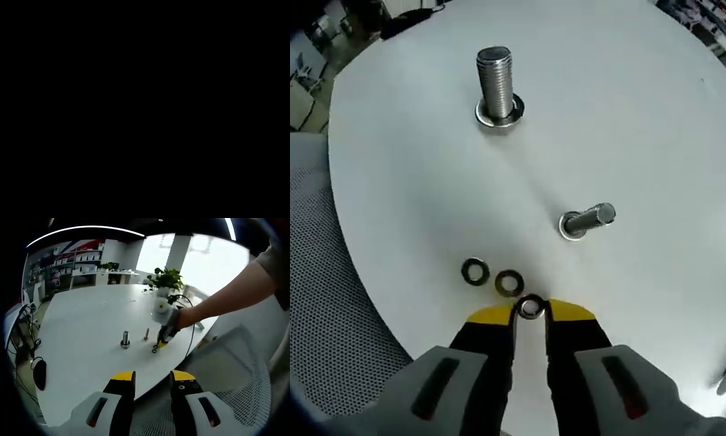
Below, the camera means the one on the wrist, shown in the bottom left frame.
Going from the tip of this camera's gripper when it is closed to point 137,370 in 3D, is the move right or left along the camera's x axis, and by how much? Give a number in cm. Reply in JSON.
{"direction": "left", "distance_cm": 4.4}

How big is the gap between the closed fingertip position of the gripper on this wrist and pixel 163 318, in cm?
18.2

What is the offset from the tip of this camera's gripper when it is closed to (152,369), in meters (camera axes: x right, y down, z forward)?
(0.004, 0.088, 0.180)

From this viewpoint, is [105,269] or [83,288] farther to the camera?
[105,269]

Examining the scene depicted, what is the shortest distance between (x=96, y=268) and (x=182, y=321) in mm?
3602

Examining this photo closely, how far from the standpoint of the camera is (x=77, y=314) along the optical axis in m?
0.433

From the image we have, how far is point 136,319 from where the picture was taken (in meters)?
0.534

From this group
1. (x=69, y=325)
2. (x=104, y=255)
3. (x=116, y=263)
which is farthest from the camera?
(x=104, y=255)

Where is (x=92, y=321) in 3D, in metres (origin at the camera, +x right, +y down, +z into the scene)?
(-0.305, -0.036, 0.423)

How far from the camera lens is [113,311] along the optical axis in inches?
21.51

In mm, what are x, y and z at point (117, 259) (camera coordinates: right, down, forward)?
(-1959, -3973, 4163)

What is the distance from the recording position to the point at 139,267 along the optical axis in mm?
3756

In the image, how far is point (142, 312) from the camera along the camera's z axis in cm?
62.4

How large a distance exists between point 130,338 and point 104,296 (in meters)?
0.555

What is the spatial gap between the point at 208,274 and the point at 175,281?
5.968 feet

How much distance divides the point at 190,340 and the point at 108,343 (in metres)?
0.413

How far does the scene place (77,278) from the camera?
3.325 m

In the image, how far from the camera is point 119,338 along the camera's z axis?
0.384 m

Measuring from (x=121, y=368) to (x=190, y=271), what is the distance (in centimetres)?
292.0

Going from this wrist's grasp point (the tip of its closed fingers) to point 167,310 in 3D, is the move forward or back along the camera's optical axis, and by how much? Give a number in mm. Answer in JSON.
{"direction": "forward", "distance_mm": 142}

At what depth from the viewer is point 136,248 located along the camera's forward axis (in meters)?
3.513

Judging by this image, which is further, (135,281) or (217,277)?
(135,281)

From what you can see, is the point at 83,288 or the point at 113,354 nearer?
the point at 113,354

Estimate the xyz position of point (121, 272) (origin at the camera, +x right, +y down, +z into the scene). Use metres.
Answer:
(-1.103, -2.013, 2.903)

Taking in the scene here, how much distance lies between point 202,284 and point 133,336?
2.598 m

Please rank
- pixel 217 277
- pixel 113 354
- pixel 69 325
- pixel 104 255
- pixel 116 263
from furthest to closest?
pixel 104 255
pixel 116 263
pixel 217 277
pixel 69 325
pixel 113 354

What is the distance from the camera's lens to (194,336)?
0.548m
